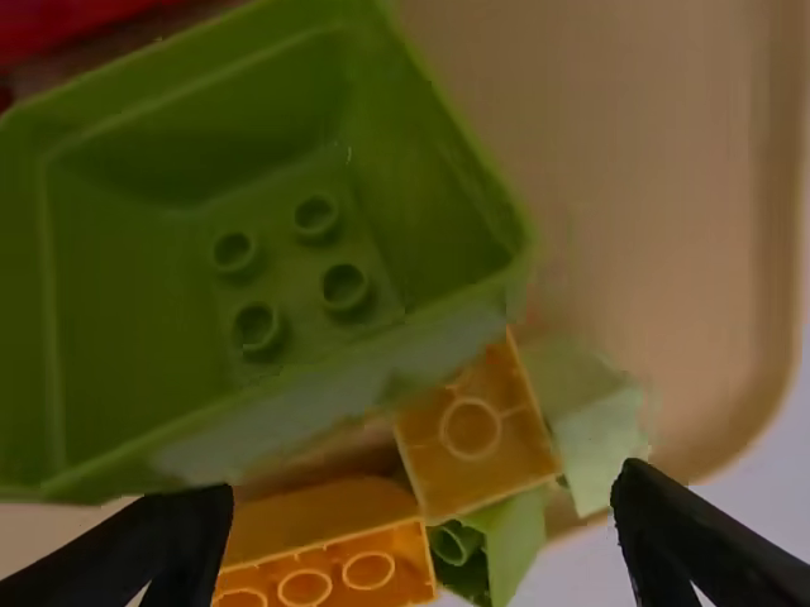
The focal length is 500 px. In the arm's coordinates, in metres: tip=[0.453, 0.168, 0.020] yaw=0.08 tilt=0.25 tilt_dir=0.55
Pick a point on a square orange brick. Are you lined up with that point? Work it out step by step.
Square orange brick: pixel (475, 431)
Going straight down, the gripper lands at: (404, 448)
Offset right in the image ~ 0.016 m
Offset up in the image ~ 0.003 m
Image right, in the arm's axes = (cos(yaw), sin(yaw)) = (cos(0.08), sin(0.08)) = (0.997, 0.080)
Image up, in the arm's axes = (-sin(yaw), cos(yaw)) = (-0.080, 0.997)
Move = offset right * image right + offset up * image up = 0.016 * (0.997, 0.080) + 0.003 * (-0.080, 0.997) = (0.016, 0.004) m
New position = tip + move = (0.453, 0.168) + (0.016, 0.004) = (0.469, 0.172) m
Distance to move = sqrt(0.016**2 + 0.004**2) = 0.016 m
Lined up (within 0.02 m)? 0.016 < 0.02, so yes
